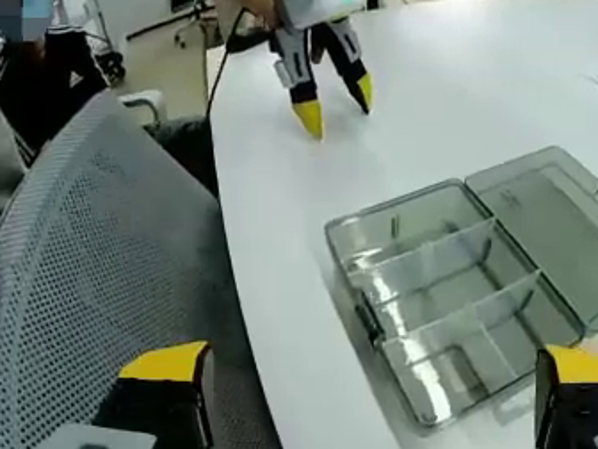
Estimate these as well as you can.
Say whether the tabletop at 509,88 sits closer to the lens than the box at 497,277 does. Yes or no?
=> no
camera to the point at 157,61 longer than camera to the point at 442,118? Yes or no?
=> yes
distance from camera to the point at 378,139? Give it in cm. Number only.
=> 41.0
